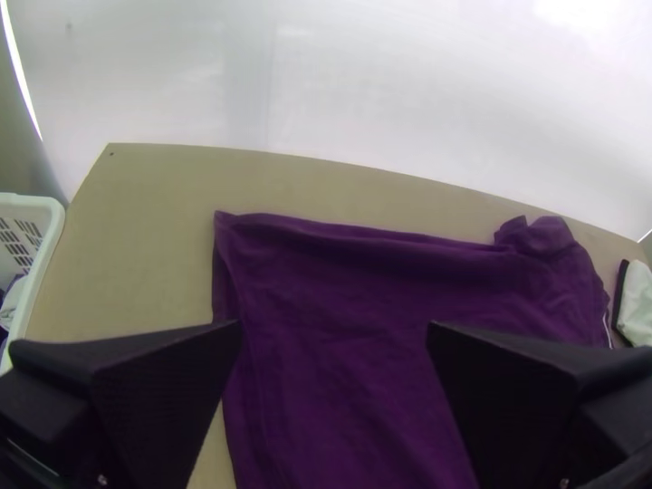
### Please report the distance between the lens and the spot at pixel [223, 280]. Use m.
It's about 0.308 m away.

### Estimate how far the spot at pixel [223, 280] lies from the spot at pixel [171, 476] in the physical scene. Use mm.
About 261 mm.

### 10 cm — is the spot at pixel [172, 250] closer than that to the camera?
No

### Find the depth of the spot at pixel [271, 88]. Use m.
The camera is 0.454 m from the spot at pixel [271, 88].

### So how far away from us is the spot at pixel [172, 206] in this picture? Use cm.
Around 35.1 cm.

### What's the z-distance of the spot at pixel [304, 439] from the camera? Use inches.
It's 9.2 in away.

